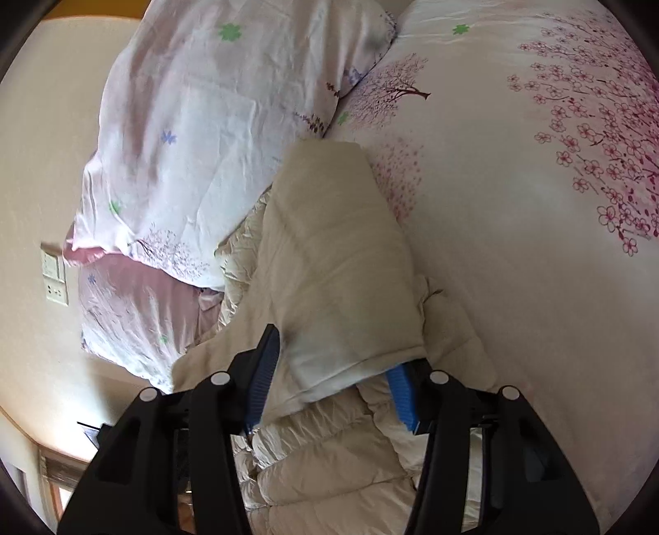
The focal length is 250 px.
How far off is the white bedcover seen at 515,206 from whoever took this picture?
(1) 0.107 meters
(2) 0.056 meters

(1)

what depth is the spot at 345,191 at
(1) 0.070 meters
(2) 0.144 meters
(3) 0.294 meters

(2)

The spot at 444,228 is how far from the camera?
(1) 0.071 meters
(2) 0.540 meters
(3) 0.139 meters
(4) 0.274 meters

(3)

Estimate the distance from the camera to the spot at 338,322.
(1) 0.188 meters
(2) 0.111 meters

(2)

